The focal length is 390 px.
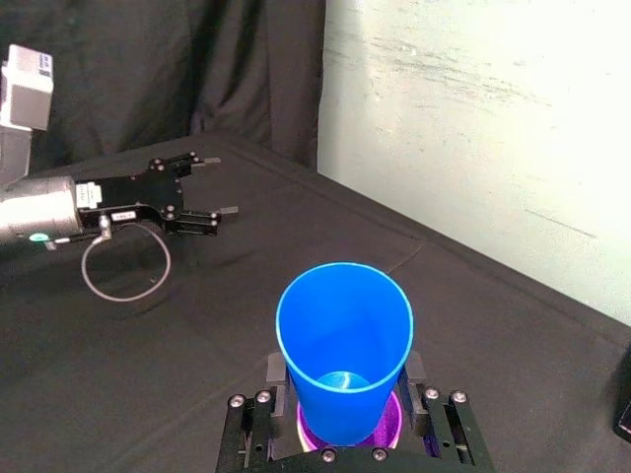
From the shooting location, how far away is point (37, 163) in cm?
71.3

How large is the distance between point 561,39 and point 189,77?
2.180ft

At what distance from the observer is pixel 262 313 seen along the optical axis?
16.92 inches

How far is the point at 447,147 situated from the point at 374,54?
26.4cm

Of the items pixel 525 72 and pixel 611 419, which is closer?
pixel 611 419

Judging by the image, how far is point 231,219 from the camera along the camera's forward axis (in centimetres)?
58.2

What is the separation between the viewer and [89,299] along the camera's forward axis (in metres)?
0.44

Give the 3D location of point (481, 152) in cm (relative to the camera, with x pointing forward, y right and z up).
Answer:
(74.5, 31.3, 17.5)

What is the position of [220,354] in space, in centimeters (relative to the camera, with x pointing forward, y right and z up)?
(38.3, -9.8, -11.0)

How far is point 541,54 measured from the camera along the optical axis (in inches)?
23.94

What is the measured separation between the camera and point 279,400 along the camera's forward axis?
15.5 centimetres

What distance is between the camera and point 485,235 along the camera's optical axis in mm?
808

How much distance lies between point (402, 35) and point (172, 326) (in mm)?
703

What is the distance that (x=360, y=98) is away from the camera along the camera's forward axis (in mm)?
924

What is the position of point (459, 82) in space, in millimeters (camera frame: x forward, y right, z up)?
(724, 264, 301)

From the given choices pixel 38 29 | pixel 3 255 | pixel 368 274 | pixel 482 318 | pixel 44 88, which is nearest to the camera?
pixel 368 274

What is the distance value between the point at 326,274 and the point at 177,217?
0.826 feet

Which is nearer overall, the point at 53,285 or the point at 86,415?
the point at 86,415

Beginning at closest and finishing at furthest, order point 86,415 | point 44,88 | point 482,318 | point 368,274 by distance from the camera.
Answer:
point 368,274 → point 44,88 → point 86,415 → point 482,318

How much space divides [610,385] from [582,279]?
15.29 inches

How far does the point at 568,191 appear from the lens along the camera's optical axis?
65.3 cm

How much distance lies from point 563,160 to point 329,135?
0.58 metres
